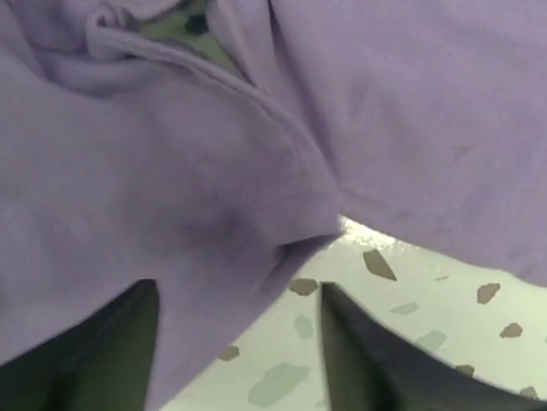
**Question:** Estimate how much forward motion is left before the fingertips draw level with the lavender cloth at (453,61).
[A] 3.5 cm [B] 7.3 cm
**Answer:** B

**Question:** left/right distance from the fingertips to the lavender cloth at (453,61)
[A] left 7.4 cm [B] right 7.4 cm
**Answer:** B

